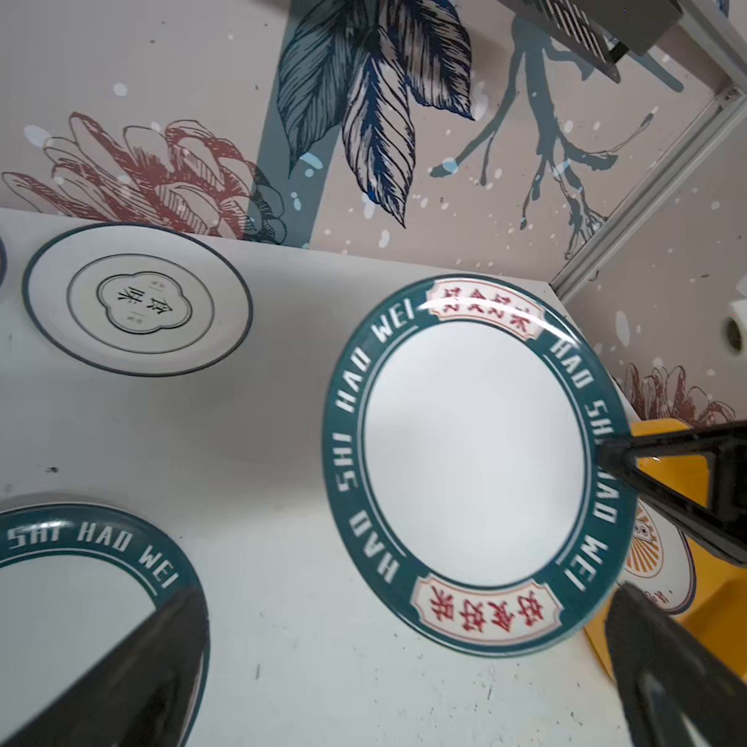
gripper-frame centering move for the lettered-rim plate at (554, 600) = right by 7.5 cm, down by 10.2 cm
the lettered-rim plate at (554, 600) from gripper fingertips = 14.7 cm
